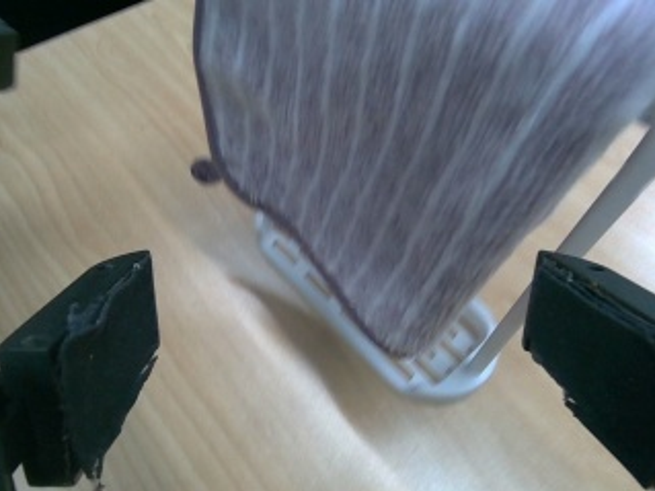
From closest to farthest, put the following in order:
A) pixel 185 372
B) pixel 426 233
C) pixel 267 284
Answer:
pixel 426 233 → pixel 185 372 → pixel 267 284

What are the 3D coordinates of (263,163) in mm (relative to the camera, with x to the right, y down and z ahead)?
(-28, -36, 193)

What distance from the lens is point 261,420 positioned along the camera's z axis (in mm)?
228

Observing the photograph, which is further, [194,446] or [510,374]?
[510,374]

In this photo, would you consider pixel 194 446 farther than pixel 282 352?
No

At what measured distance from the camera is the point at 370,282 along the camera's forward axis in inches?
7.13

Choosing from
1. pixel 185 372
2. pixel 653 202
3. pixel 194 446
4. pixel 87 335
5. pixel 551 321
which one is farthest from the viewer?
pixel 653 202

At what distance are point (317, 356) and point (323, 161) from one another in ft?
0.397

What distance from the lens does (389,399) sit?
0.769 ft

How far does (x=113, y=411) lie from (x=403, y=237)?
4.44 inches

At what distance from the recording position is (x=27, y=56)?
41.0 centimetres

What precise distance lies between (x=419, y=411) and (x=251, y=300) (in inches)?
4.40

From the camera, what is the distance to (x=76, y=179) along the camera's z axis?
321mm

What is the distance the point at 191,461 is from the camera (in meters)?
0.216

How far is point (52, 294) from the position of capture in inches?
10.48

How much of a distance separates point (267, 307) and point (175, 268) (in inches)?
2.61

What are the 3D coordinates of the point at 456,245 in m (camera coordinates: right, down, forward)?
(0.042, 0.000, 0.149)

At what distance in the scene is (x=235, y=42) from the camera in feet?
0.546

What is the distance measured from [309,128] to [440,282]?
7.4 cm

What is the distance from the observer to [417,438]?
224 millimetres

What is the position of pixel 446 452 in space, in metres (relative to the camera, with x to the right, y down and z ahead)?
(0.058, 0.101, 0.220)

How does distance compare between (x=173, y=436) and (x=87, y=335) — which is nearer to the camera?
(x=87, y=335)

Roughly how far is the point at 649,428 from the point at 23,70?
0.504 metres
